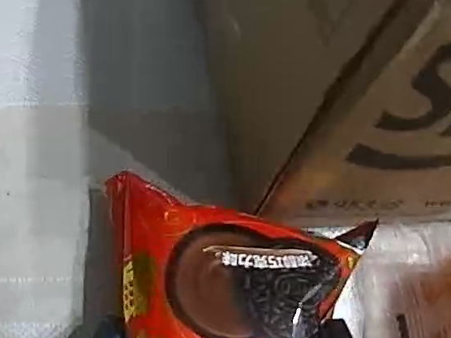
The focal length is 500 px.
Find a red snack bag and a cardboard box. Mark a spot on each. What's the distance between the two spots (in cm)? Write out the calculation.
Red snack bag: at (229, 296), depth ≈ 11.8 cm
Cardboard box: at (379, 83), depth ≈ 10.2 cm
Difference across the image ≈ 5.8 cm
Depth difference = 11.8 - 10.2 = 1.6 cm
Total distance = √(difference across the image² + depth difference²) = √(5.8² + 1.6²) = 6.0 cm
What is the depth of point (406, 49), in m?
0.092
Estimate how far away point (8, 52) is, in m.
0.205
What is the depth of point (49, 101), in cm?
19.7
